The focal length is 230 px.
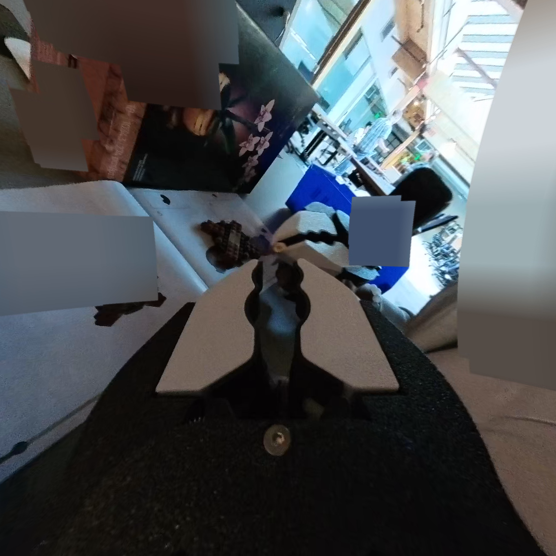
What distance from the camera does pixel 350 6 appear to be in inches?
155.26

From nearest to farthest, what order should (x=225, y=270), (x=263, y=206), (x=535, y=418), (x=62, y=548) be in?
(x=62, y=548)
(x=535, y=418)
(x=225, y=270)
(x=263, y=206)

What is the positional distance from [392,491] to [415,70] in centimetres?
725.1

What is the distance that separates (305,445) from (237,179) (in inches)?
15.48

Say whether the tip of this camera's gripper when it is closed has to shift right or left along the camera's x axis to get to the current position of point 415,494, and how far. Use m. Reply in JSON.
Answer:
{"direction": "right", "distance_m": 0.025}

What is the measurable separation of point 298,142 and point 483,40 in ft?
12.159

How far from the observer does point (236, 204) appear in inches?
15.42

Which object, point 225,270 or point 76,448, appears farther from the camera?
point 225,270

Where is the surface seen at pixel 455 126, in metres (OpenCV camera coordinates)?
(3.797, -3.239, 4.994)

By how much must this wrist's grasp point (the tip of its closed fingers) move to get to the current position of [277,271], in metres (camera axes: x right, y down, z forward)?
(-0.001, 0.001, 0.114)

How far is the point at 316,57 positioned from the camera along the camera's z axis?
4.123 m

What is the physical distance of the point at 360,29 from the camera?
4.086 meters

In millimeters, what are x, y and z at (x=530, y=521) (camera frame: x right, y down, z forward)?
(164, 159, 152)

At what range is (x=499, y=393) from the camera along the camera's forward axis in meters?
0.198

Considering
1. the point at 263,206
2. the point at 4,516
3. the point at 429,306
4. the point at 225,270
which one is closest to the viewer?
the point at 4,516

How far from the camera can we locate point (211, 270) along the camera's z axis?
0.866 feet

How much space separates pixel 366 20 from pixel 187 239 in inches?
236.52

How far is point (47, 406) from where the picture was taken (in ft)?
0.411

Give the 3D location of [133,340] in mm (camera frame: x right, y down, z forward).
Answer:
(-105, 46, 170)

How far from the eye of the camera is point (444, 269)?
4634 millimetres

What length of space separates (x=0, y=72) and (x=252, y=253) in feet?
1.032

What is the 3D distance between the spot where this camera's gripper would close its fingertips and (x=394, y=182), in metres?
5.727

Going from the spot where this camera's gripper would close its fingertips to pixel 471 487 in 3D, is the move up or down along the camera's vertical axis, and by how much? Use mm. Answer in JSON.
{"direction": "down", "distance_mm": 50}

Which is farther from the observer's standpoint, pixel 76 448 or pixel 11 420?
pixel 11 420

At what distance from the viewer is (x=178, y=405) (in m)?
0.060

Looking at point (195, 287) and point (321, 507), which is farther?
point (195, 287)

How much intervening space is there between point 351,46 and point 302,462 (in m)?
6.132
